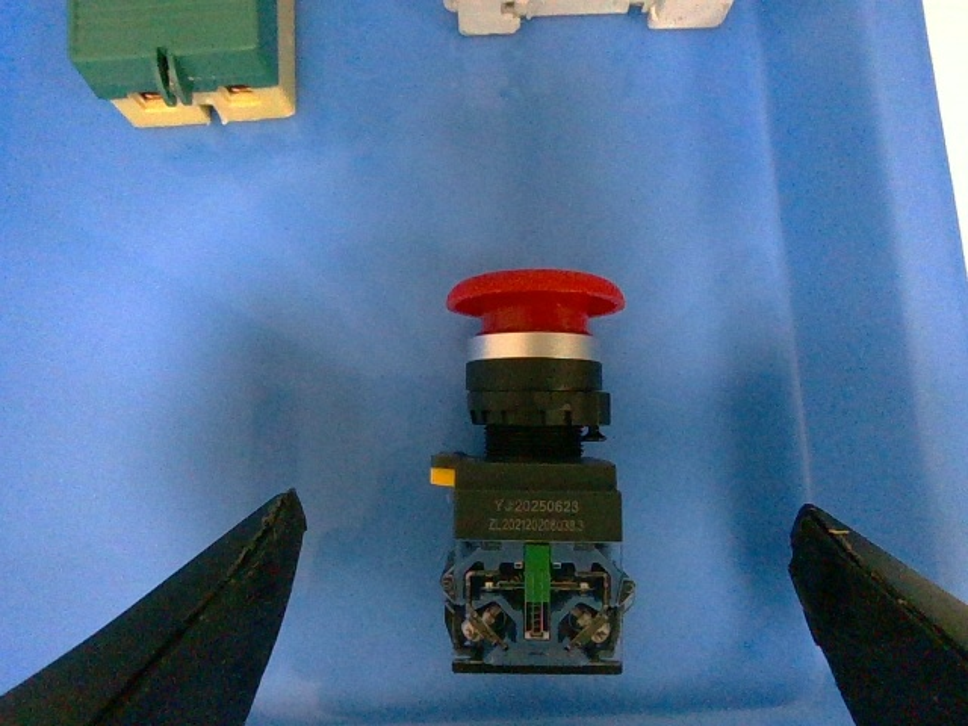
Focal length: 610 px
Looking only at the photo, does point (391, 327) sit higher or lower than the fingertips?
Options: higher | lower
higher
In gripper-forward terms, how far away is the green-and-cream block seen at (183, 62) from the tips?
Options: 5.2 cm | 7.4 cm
7.4 cm
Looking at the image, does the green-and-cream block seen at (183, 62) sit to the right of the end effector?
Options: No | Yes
No
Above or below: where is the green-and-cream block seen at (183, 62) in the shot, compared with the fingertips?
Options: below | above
above
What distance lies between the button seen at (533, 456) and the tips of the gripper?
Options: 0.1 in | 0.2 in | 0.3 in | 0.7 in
0.7 in
